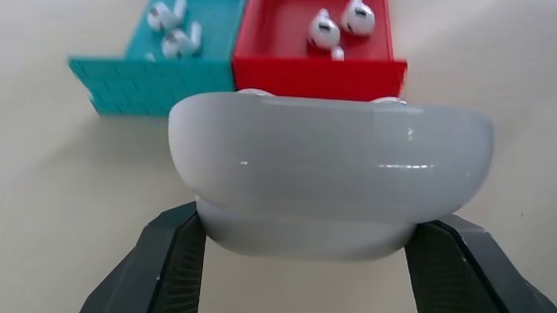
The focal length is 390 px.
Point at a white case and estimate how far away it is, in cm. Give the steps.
Pixel: (329, 183)
Endpoints: (176, 168), (479, 188)
Size in pixels = sqrt((479 - 176)^2 + (188 - 168)^2) = 304 px
True size: about 5.8 cm
Distance from the camera = focal length * true size / size in pixels = 390 * 5.8 / 304 = 7.4 cm
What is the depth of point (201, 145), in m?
0.071
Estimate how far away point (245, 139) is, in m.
0.071
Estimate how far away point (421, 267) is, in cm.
8.7
